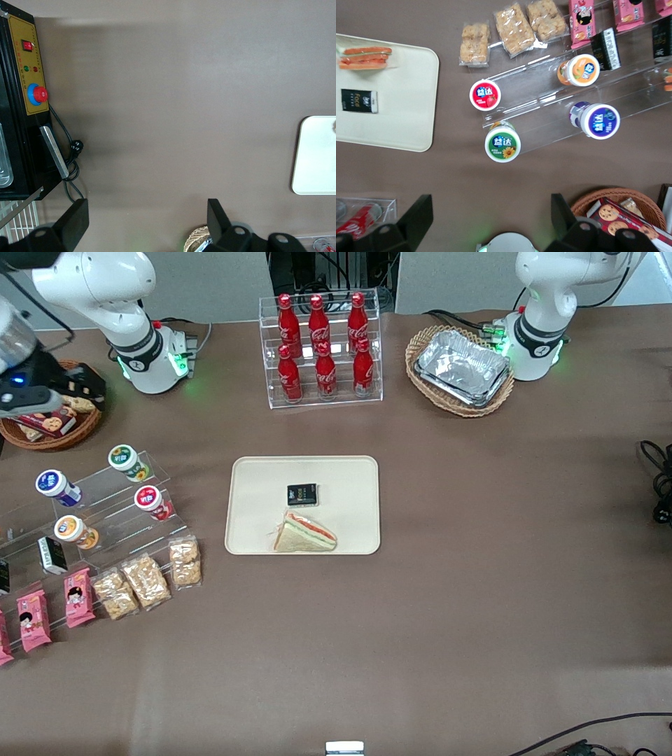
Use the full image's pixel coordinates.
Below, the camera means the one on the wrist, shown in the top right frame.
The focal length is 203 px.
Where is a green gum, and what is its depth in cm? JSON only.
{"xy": [503, 146], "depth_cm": 30.7}
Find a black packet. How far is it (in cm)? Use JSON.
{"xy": [358, 101], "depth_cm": 48.8}
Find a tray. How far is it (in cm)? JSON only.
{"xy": [404, 121], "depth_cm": 52.8}
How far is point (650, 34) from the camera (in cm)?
50.5
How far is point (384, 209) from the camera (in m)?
0.564
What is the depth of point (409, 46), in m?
0.491
